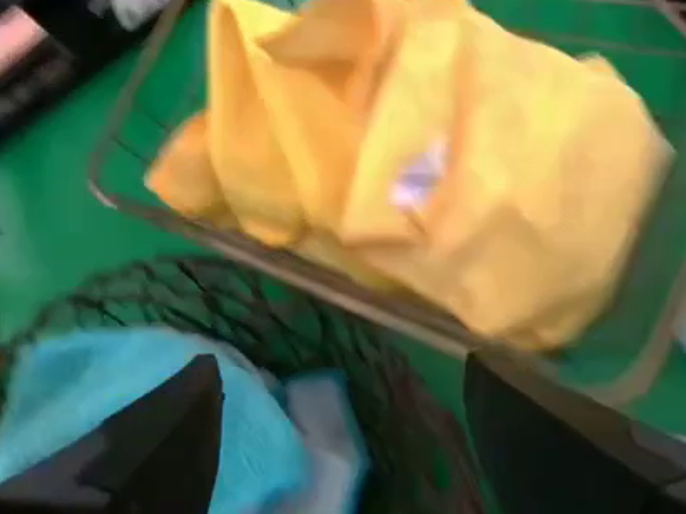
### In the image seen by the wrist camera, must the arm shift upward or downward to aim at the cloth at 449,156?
up

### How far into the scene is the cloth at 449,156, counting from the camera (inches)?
roughly 9.6 in

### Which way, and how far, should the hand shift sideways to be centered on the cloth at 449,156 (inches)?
2.4 in to the right

